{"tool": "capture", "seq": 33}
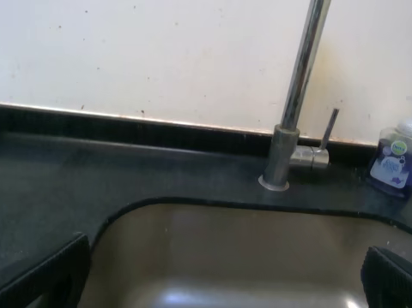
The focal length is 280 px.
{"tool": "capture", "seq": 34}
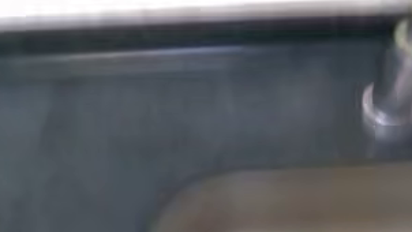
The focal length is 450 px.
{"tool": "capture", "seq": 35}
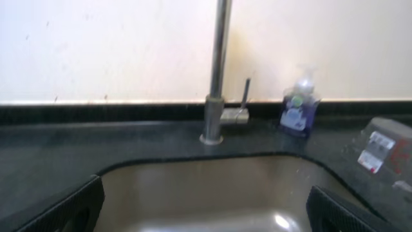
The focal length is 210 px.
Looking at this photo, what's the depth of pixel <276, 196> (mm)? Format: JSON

{"value_mm": 440}

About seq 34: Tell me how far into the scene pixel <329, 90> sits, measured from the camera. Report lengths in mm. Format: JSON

{"value_mm": 403}

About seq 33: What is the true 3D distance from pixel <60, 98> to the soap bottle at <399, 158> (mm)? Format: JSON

{"value_mm": 548}

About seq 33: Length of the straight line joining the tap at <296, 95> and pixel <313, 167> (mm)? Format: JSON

{"value_mm": 114}

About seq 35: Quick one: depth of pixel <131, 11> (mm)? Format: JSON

{"value_mm": 399}

